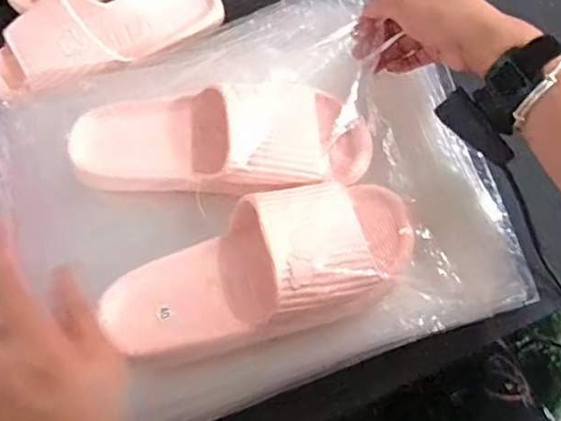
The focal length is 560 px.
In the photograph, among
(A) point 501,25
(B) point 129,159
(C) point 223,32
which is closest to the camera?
(A) point 501,25

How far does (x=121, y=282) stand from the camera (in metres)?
0.450

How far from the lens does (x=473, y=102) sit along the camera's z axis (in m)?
0.432

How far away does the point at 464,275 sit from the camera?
0.444 metres

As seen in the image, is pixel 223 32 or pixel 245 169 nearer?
pixel 245 169

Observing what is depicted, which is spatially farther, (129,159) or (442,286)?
(129,159)

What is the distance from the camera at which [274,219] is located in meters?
0.416

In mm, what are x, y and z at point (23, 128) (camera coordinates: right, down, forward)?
(-237, -76, 529)

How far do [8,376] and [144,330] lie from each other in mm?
141

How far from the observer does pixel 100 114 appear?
504 millimetres

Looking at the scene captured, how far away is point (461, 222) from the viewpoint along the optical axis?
475 mm

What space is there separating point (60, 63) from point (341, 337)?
398mm

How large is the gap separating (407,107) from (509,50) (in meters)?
0.126

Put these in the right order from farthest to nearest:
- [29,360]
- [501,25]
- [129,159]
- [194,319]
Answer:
[129,159], [194,319], [501,25], [29,360]

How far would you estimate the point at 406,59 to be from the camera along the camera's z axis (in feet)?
1.685

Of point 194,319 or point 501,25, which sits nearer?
point 501,25

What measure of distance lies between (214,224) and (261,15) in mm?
239

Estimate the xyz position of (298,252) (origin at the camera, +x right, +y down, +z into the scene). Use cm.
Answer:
(1.3, 3.1, 41.0)

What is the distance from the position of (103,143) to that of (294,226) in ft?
0.650

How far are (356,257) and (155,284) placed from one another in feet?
0.533

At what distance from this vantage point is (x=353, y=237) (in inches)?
17.04

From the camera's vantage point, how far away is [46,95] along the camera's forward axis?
53.7 cm

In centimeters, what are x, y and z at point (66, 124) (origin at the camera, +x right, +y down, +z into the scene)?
(-19.7, -7.9, 52.7)
